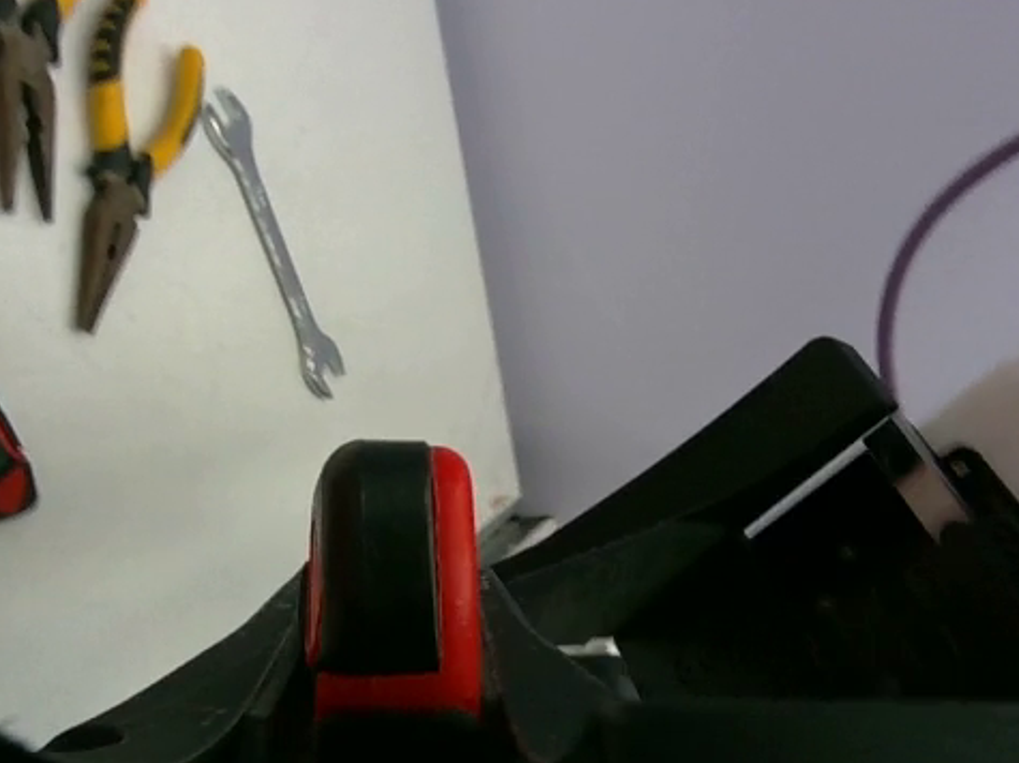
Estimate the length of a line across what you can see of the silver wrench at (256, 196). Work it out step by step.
Actual size ≈ 15.8 cm
Opposite edges: (214, 91), (325, 370)
Size in pixels = sqrt((325 - 214)^2 + (370 - 91)^2) = 300 px
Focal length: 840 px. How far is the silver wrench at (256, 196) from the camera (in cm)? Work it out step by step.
Distance = focal length * actual size / size in pixels = 840 * 15.8 / 300 = 44.2 cm
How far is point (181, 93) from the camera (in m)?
0.39
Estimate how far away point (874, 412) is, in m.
0.18
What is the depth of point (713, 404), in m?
0.72
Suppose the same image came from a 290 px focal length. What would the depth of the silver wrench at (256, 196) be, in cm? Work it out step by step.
Distance = focal length * actual size / size in pixels = 290 * 15.8 / 300 = 15.3 cm
